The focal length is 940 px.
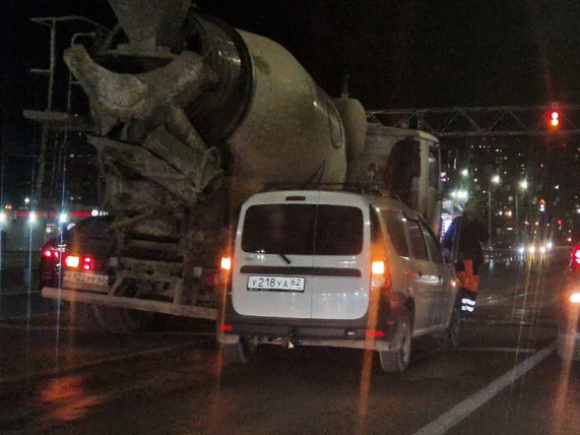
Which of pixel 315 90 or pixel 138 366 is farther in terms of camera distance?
pixel 315 90

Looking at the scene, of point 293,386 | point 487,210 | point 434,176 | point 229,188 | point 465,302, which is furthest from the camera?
point 487,210

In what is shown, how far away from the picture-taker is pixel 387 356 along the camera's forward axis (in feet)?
30.5

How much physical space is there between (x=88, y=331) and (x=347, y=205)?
5.36 m

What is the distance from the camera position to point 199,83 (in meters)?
9.76

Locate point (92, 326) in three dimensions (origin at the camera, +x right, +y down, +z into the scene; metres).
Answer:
(-2.68, 1.49, 12.95)

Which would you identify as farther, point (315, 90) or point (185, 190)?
point (315, 90)

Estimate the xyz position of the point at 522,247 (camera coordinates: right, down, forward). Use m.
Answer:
(15.44, 1.99, 61.76)

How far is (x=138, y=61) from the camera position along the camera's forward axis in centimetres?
977

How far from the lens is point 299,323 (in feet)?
29.5

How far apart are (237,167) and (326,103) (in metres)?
2.37

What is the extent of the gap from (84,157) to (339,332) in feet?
14.3

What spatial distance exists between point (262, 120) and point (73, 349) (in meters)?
3.44

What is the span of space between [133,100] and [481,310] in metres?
10.2

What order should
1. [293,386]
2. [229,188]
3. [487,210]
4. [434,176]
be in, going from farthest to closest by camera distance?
[487,210] > [434,176] > [229,188] > [293,386]

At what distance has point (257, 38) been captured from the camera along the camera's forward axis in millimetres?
11101

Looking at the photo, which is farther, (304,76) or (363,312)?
(304,76)

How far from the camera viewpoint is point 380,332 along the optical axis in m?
8.89

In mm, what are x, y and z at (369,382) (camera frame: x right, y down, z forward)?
(770, 1606, 9119)

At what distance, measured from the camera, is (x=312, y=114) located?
11824 mm

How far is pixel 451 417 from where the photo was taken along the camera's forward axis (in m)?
7.29

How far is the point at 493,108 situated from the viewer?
41147 millimetres

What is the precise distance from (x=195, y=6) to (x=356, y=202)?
9.25 feet
